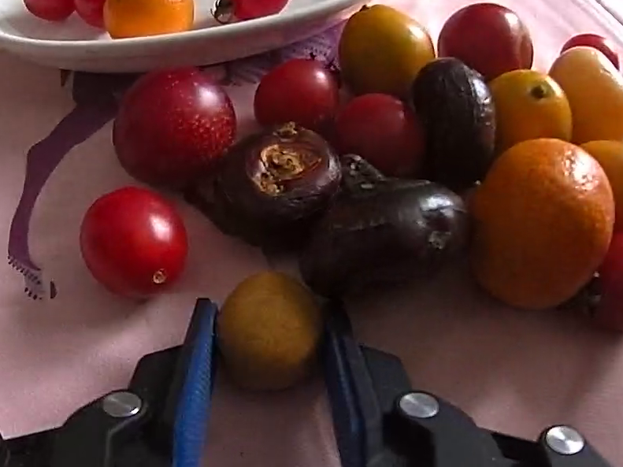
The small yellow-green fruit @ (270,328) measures 2.5 centimeters across.
